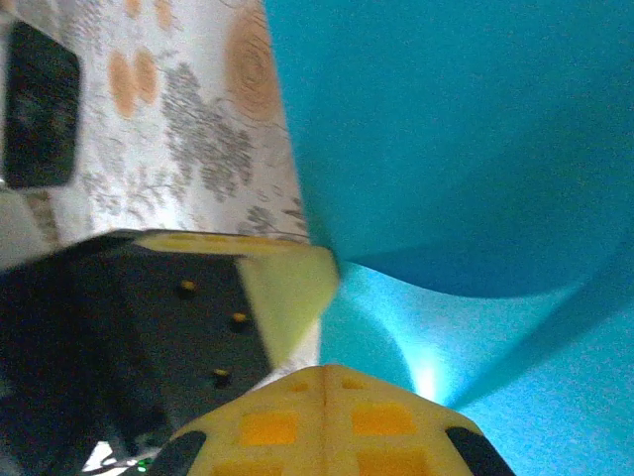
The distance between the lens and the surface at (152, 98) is 8.5 inches.
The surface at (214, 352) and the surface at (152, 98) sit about 6.6 inches from each other.
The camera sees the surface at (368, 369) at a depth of 5.4 inches.
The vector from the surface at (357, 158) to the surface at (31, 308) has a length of 3.7 inches.
